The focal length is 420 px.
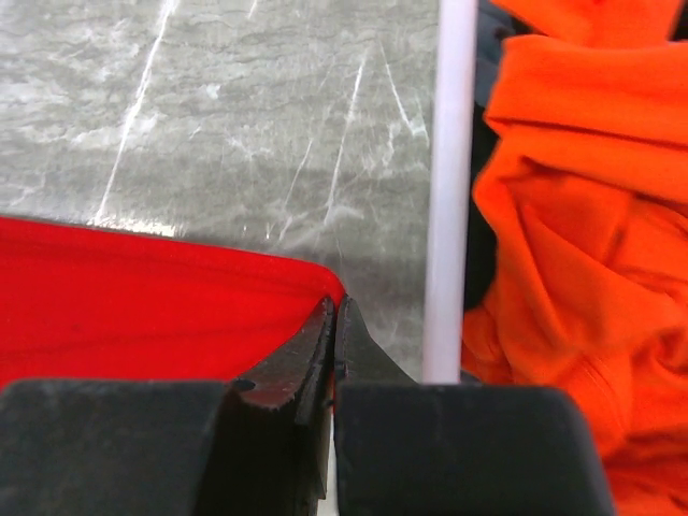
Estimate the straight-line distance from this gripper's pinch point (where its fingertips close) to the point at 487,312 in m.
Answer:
0.057

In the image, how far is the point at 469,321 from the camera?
16.3cm

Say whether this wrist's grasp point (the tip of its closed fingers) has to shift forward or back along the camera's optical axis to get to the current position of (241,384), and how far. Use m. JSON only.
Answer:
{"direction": "back", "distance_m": 0.074}

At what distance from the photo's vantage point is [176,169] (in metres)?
0.232

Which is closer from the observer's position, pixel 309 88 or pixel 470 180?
pixel 470 180

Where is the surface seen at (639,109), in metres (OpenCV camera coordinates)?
(0.083, -0.043, 0.121)

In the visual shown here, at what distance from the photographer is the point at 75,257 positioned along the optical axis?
0.699 ft

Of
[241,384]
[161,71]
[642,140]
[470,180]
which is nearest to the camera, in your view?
[241,384]

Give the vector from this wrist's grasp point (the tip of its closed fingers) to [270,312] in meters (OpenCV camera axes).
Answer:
(-0.035, 0.009, 0.058)

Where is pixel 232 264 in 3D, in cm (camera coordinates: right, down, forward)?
(-5.9, 0.4, 21.0)

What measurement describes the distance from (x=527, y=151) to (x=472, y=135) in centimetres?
2.4

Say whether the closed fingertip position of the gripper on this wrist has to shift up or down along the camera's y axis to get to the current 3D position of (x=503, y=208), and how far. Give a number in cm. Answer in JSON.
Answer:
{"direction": "up", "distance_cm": 3.5}

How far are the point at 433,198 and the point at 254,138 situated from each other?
0.130 meters

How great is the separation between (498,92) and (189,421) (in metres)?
0.142

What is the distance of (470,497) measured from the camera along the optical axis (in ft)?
0.093

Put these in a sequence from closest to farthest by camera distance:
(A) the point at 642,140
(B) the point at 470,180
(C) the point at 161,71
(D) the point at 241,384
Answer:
(D) the point at 241,384 < (A) the point at 642,140 < (B) the point at 470,180 < (C) the point at 161,71

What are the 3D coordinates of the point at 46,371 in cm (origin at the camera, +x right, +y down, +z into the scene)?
(-14.9, 5.6, 20.4)

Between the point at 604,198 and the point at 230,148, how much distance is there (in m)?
0.186

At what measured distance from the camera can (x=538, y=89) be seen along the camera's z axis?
0.133 m

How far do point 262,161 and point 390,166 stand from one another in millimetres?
75

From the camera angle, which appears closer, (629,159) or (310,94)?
(629,159)

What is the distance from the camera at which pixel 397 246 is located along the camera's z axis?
0.836ft

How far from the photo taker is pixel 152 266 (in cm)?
21.2

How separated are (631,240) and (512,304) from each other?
42 mm

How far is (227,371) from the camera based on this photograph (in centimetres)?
20.7

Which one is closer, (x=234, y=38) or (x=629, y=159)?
(x=629, y=159)

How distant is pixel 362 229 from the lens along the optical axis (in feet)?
0.823
